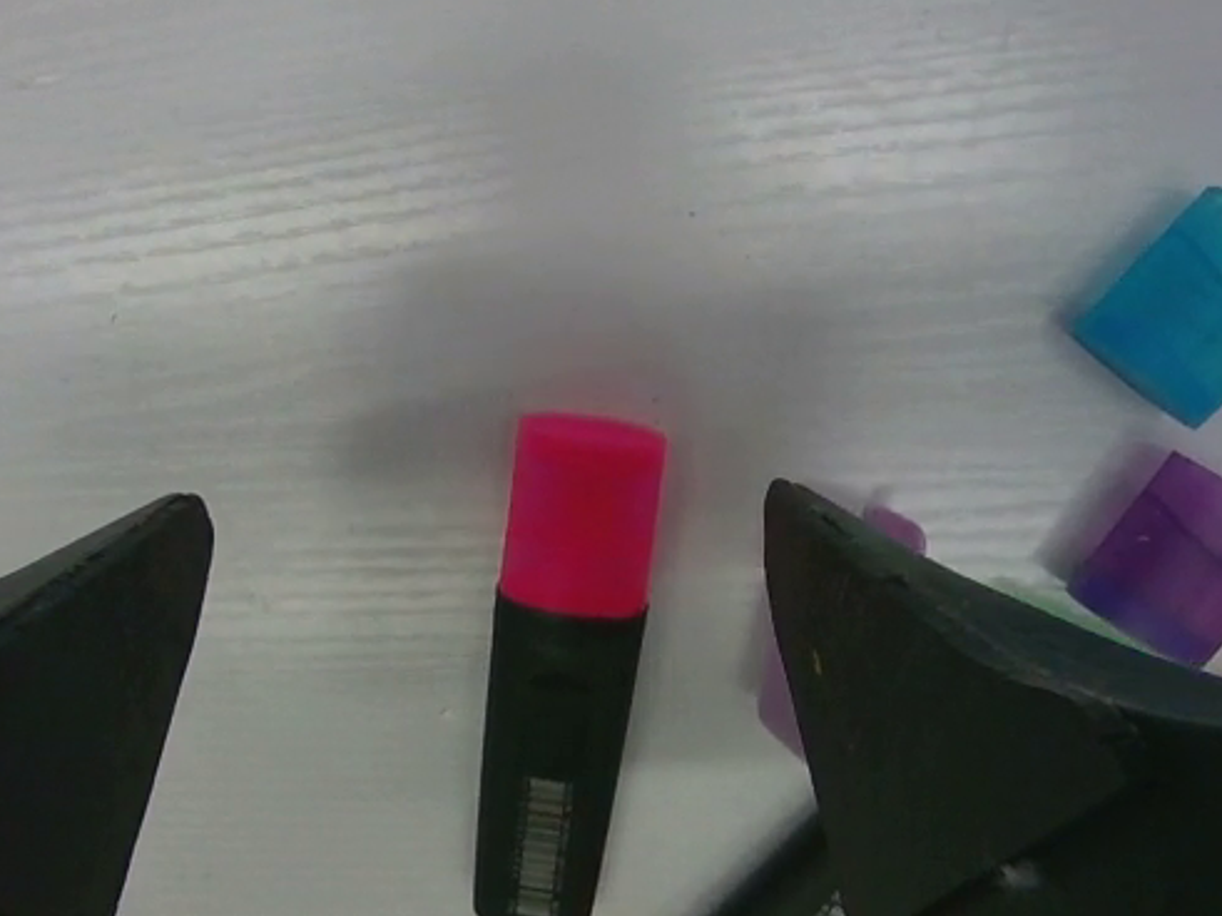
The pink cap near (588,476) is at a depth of 7 inches.
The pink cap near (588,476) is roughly 1 inch across.
